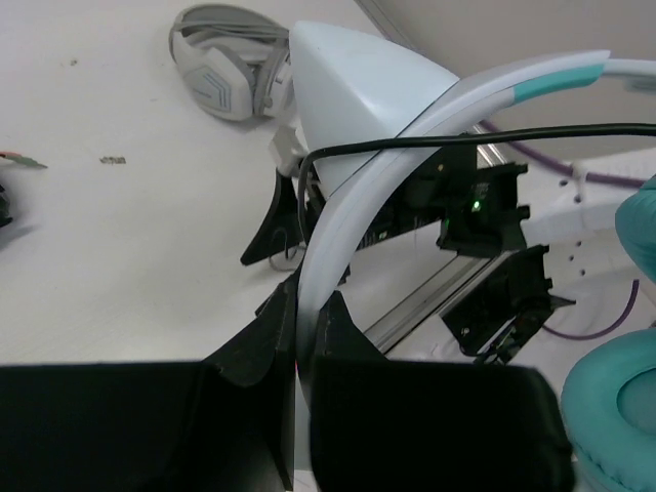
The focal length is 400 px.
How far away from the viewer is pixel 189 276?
513 millimetres

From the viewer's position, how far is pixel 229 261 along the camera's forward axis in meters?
0.535

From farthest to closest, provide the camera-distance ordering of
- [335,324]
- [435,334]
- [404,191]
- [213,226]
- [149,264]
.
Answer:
[435,334] → [213,226] → [149,264] → [404,191] → [335,324]

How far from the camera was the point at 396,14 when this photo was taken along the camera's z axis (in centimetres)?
84.2

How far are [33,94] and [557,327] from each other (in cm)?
84.9

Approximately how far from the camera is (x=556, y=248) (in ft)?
1.607

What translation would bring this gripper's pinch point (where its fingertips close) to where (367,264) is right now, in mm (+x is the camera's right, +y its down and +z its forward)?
(64, 6, 448)

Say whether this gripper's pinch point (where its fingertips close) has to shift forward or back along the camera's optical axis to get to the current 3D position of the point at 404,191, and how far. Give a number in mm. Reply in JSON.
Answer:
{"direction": "forward", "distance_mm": 194}

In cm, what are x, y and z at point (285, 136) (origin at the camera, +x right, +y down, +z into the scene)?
(-3.4, -9.0, 32.1)

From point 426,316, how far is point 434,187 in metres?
0.312

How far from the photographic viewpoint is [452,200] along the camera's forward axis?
355 millimetres

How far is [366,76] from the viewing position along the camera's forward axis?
107 mm

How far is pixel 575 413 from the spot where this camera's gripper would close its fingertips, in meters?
0.116

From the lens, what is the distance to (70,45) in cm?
57.2

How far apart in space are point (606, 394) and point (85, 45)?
720 mm

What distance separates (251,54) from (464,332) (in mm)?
549

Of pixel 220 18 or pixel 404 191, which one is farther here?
pixel 220 18

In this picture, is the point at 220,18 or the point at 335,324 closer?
the point at 335,324

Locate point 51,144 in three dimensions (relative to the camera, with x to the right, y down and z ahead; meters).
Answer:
(-0.359, -0.137, 0.517)

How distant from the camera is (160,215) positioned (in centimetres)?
52.8

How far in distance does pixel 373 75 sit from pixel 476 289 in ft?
1.860

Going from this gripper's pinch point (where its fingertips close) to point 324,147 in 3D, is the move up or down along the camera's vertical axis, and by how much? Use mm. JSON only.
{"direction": "up", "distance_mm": 47}

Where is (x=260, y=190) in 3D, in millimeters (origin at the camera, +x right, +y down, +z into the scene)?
(-98, -87, 586)

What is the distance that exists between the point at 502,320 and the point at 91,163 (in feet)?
2.035

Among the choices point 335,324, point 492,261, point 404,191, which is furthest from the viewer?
point 492,261

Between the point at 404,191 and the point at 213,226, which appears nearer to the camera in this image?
the point at 404,191

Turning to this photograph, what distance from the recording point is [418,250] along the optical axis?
0.634 metres
